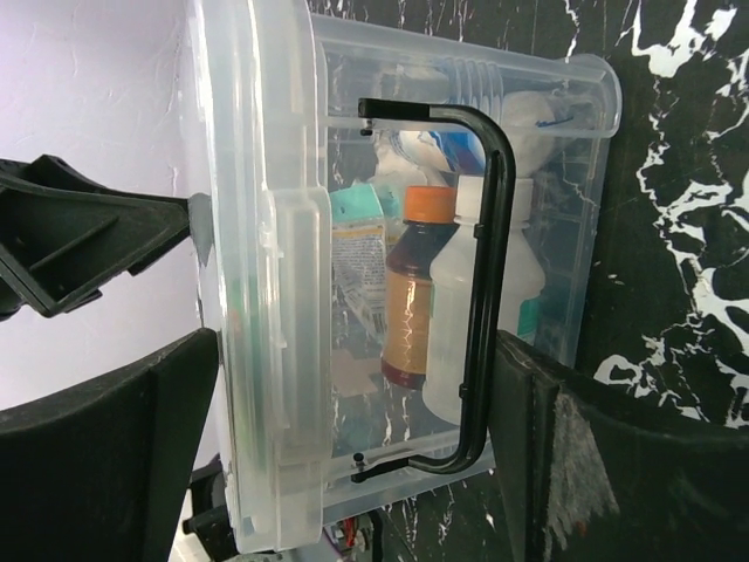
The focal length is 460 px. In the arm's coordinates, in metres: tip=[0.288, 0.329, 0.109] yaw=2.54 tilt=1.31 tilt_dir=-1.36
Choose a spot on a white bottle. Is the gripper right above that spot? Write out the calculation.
White bottle: at (521, 299)
Where the gripper would land: (531, 319)
Error right in the picture ~ 0.005 m (measured in the arm's xy plane; from this camera angle, the point appears left of the landing spot)
Error up in the picture ~ 0.009 m
Picture right, in the arm's axes = (cos(yaw), sin(yaw)) = (cos(2.54), sin(2.54)) = (-0.824, 0.566)
Picture up, in the arm's axes = (-sin(yaw), cos(yaw)) = (-0.566, -0.824)
Move = error right * picture right + error up * picture up = 0.005 * (-0.824, 0.566) + 0.009 * (-0.566, -0.824) = (-0.009, -0.005) m
Target = tip + move = (0.288, 0.329) + (-0.009, -0.005) = (0.279, 0.324) m
Distance to move = sqrt((-0.009)**2 + (-0.005)**2) = 0.010 m
Lined up (within 0.02 m)? 0.010 < 0.02, so yes
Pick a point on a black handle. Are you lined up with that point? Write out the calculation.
Black handle: at (493, 228)
Where the gripper would land: (531, 319)
Error right in the picture ~ 0.042 m (measured in the arm's xy plane; from this camera angle, the point appears left of the landing spot)
Error up in the picture ~ 0.036 m
Picture right, in the arm's axes = (cos(yaw), sin(yaw)) = (cos(2.54), sin(2.54)) = (-0.824, 0.566)
Picture up, in the arm's axes = (-sin(yaw), cos(yaw)) = (-0.566, -0.824)
Move = error right * picture right + error up * picture up = 0.042 * (-0.824, 0.566) + 0.036 * (-0.566, -0.824) = (-0.055, -0.006) m
Target = tip + move = (0.288, 0.329) + (-0.055, -0.006) = (0.233, 0.323) m
Distance to move = sqrt((-0.055)**2 + (-0.006)**2) = 0.055 m
Lined up (within 0.02 m)? 0.055 >= 0.02, so no
